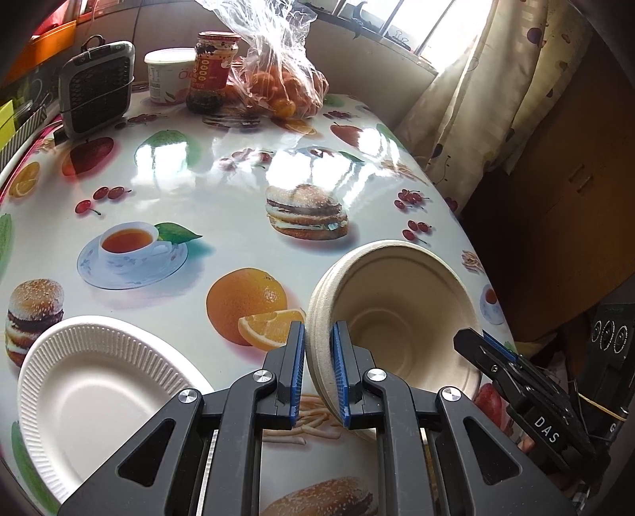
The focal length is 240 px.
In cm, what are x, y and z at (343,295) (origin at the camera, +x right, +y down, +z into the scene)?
(1.7, 1.9, 15.2)

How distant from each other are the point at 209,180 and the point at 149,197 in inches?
2.68

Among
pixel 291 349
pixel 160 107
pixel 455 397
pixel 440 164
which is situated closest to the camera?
pixel 455 397

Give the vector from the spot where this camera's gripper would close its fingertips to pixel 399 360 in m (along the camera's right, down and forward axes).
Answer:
(0.066, 0.039, 0.043)

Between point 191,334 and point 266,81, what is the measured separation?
0.379 metres

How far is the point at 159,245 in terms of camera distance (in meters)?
0.177

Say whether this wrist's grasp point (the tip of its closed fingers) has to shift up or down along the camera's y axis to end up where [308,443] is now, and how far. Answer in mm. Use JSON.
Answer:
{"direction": "down", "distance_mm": 94}

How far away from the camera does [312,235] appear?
244 mm

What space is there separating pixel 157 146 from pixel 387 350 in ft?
1.104

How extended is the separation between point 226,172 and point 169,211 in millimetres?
83

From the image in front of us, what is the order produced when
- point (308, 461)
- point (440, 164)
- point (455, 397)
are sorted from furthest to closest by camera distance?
point (440, 164), point (308, 461), point (455, 397)

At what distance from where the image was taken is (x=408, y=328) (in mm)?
179

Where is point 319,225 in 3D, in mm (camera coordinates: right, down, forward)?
(4, -43, 255)

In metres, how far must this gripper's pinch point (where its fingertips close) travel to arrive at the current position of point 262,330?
0.063

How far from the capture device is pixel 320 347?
10.6 centimetres

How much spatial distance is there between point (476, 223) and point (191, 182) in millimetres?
1025

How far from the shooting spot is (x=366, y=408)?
67 millimetres

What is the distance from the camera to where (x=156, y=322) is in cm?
14.7

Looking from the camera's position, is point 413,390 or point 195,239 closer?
point 413,390

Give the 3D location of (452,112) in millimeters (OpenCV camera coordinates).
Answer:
(325, -365, 427)

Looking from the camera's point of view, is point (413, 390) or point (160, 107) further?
point (160, 107)

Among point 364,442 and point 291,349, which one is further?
point 364,442

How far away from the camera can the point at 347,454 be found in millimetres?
146

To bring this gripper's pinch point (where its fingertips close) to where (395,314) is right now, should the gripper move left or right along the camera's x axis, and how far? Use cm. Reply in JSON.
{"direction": "right", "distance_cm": 6.2}

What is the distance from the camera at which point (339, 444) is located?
15.0 centimetres

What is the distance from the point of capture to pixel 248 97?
1.019 feet

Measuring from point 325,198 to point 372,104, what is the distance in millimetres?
550
